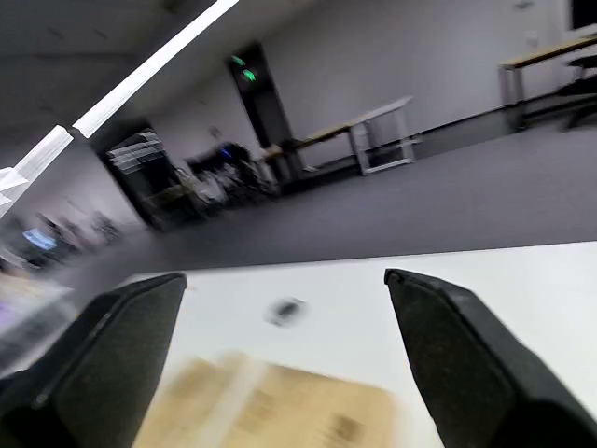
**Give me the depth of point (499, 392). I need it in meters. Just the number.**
0.051

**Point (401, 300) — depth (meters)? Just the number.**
0.091

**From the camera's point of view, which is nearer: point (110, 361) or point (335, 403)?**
point (110, 361)

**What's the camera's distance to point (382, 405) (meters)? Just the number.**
0.215

